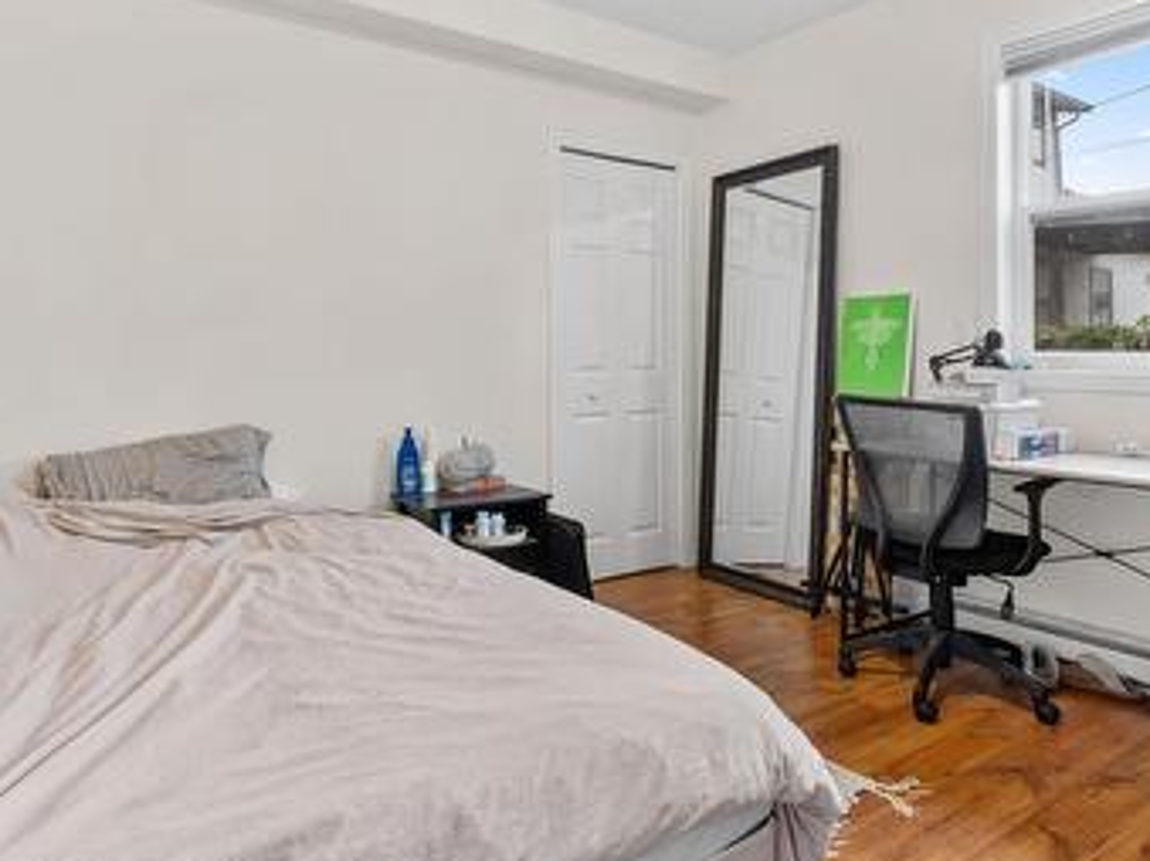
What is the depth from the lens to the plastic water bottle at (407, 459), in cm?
318.4
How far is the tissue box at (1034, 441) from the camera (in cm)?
262.3
